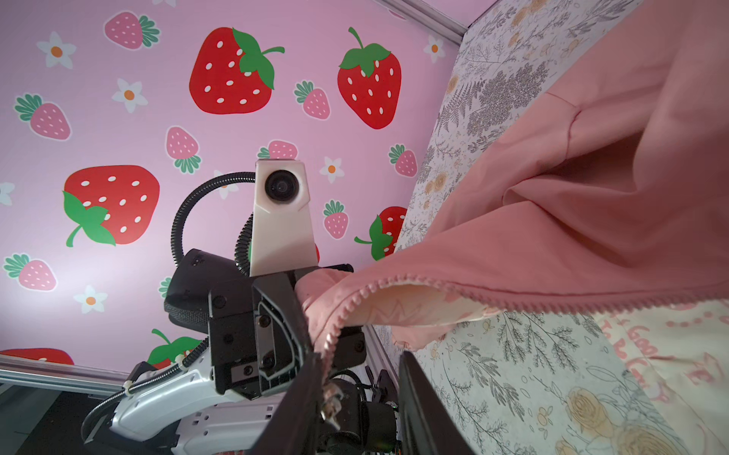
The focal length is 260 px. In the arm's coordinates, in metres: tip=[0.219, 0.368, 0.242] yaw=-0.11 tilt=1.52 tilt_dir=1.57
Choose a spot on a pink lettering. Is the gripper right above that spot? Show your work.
Pink lettering: at (640, 340)
Where the gripper would land: right of the image
Gap right in the image ~ 0.014 m, after correcting for the viewing angle (in raw pixels, the point is left of the landing spot)
Gap up in the image ~ 0.057 m
Image right, in the arm's axes = (cos(yaw), sin(yaw)) = (cos(-0.11), sin(-0.11)) = (0.994, -0.110)
Image up, in the arm's axes = (-sin(yaw), cos(yaw)) = (0.110, 0.994)
Move = gap right * image right + gap up * image up = 0.014 * (0.994, -0.110) + 0.057 * (0.110, 0.994) = (0.020, 0.055) m
Goal = tip + move = (0.219, 0.368) + (0.020, 0.055) = (0.239, 0.423) m
Length of the move = sqrt(0.020**2 + 0.055**2) = 0.059 m
Lined up (within 0.02 m)? 0.059 >= 0.02, so no
